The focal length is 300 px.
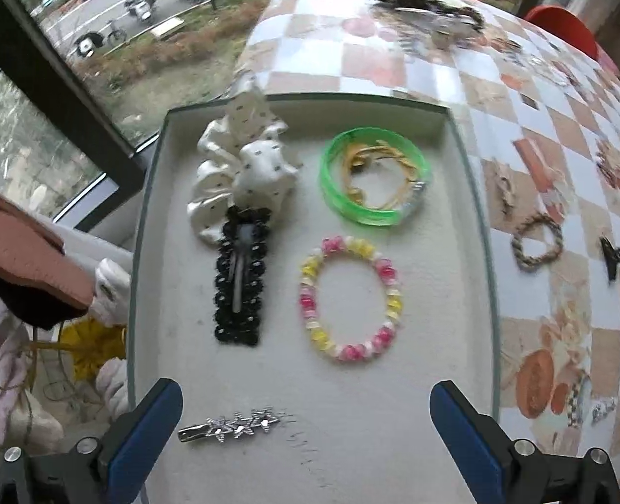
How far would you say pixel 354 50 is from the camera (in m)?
0.27

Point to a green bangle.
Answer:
(375, 178)

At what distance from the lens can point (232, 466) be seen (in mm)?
150

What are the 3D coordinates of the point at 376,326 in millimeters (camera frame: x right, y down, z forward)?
(41, 45, 178)

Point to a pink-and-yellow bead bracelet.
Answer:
(351, 299)

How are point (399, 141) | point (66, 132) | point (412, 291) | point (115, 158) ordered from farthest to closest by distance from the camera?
point (115, 158) → point (66, 132) → point (399, 141) → point (412, 291)

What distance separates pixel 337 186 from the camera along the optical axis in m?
0.20

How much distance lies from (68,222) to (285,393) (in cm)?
81.3

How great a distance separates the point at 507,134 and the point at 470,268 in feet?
0.54

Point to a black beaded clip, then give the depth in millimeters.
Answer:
(242,289), 170 millimeters

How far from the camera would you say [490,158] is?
0.23 metres

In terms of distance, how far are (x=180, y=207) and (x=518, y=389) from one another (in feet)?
0.92

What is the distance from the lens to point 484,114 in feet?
0.80

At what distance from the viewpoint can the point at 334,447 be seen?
0.15m

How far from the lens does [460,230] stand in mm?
196

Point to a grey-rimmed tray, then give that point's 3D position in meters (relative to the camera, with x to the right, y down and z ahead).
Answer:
(474, 195), at (0.106, -0.040, 0.176)

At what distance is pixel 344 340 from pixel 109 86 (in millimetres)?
2111

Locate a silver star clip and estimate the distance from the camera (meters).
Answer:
[237, 423], 0.154 meters

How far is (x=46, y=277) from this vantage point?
10.89 inches

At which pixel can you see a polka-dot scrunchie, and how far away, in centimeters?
(242, 170), 17.0 centimeters

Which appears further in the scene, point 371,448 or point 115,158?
point 115,158

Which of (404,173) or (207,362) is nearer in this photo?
(207,362)

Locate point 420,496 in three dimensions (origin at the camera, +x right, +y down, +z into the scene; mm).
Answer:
(76, 159, 143)
